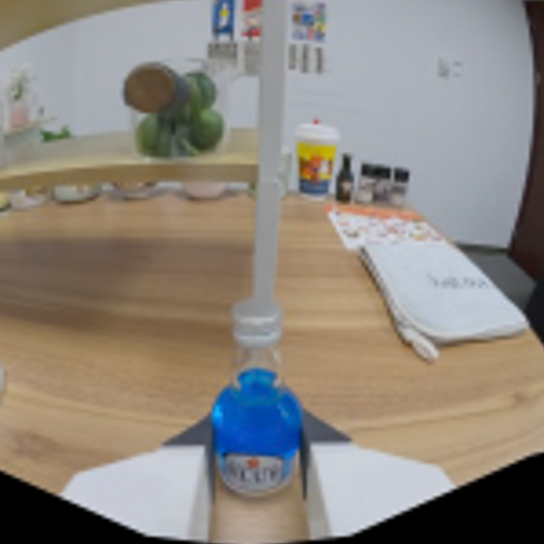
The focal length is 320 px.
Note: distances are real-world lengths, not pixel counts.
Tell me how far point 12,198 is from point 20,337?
0.492 m

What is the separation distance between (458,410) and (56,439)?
0.991 feet

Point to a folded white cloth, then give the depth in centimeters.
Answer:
(443, 293), 32.1 centimeters

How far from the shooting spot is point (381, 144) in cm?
189.7

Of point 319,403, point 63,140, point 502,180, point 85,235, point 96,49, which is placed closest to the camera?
point 319,403

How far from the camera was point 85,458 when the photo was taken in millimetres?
154

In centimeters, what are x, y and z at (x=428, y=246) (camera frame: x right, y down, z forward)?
(23.3, -3.6, 43.0)

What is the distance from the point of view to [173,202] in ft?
1.883

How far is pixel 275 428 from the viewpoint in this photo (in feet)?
0.333

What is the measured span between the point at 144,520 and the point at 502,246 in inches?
123.41

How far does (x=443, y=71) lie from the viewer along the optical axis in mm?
1608

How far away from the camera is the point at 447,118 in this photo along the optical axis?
5.876 feet

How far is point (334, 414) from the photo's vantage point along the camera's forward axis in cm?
21.1

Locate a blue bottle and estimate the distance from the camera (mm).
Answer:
(257, 421), 101 mm

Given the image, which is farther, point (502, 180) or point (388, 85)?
point (502, 180)

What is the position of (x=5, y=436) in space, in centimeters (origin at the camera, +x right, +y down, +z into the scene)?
(-19.1, 12.5, 14.4)

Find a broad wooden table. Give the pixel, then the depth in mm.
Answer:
(115, 308), 293 mm

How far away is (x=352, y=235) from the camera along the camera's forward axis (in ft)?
1.596

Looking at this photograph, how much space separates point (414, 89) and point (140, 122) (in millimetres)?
2164

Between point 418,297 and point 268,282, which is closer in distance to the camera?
point 268,282
